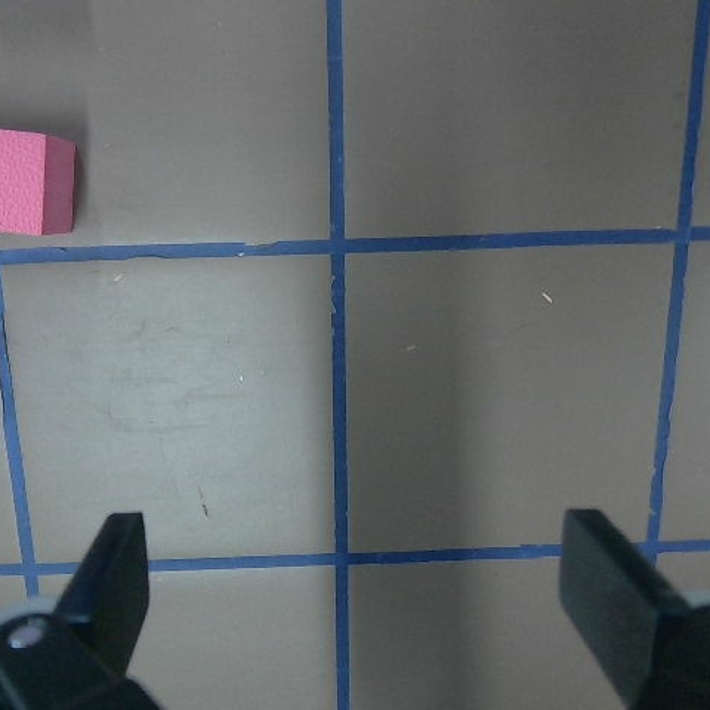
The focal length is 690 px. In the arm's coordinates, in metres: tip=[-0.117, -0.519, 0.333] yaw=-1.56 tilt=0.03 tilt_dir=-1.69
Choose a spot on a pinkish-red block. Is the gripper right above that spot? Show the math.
Pinkish-red block: pixel (6, 178)
Spot straight below the gripper: (314, 307)
Error right in the picture ≈ -0.183 m
Error up in the picture ≈ 0.090 m
Picture right, in the arm's axes = (cos(yaw), sin(yaw)) = (cos(-1.56), sin(-1.56)) = (0.011, -1.000)
Picture up, in the arm's axes = (-sin(yaw), cos(yaw)) = (1.000, 0.011)
Move = error right × picture right + error up × picture up = -0.183 × (0.011, -1.000) + 0.090 × (1.000, 0.011) = (0.088, 0.184) m
New position = tip + move = (-0.117, -0.519) + (0.088, 0.184) = (-0.029, -0.335) m
Distance to move = √(0.088² + 0.184²) = 0.204 m
Lined up (within 0.02 m)? 0.204 ≥ 0.02, so no
